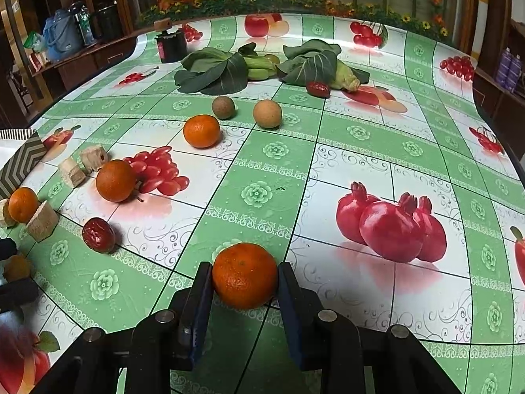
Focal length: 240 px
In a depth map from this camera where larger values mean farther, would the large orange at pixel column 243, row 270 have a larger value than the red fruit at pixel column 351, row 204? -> No
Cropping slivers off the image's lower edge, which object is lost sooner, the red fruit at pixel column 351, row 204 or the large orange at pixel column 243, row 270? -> The large orange
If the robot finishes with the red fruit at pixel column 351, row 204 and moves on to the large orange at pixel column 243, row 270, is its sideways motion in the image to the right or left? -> Left
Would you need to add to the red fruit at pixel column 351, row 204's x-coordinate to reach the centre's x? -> No
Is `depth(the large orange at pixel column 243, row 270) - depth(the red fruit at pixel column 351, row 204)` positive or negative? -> Negative
